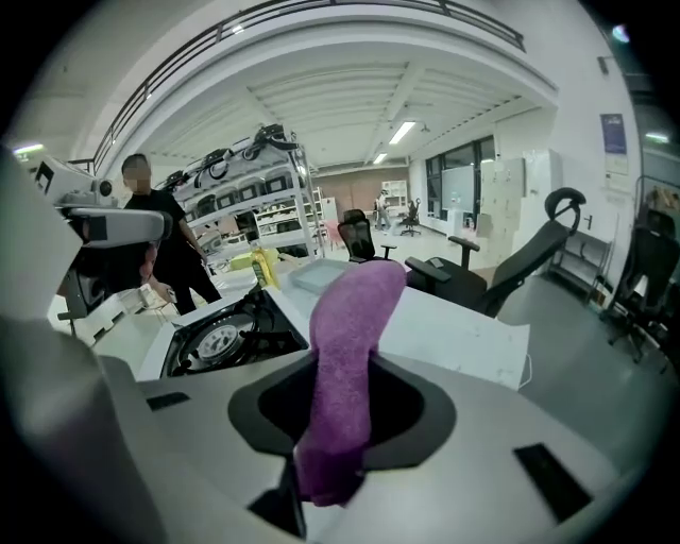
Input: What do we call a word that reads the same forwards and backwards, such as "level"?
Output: A word that reads the same in both directions is called a palindrome.
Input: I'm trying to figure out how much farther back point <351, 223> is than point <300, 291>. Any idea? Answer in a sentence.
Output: Point <351, 223> sits deeper in the scene than point <300, 291>, by 155 cm.
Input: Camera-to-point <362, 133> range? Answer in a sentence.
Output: From the lens, point <362, 133> is about 302 cm away.
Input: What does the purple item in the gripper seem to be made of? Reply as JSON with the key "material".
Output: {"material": "fabric"}
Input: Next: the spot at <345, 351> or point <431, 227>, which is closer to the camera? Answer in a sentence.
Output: Measured from the camera, the closer of the spot at <345, 351> and point <431, 227> is the spot at <345, 351>.
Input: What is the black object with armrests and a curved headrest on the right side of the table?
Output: It is an office chair.
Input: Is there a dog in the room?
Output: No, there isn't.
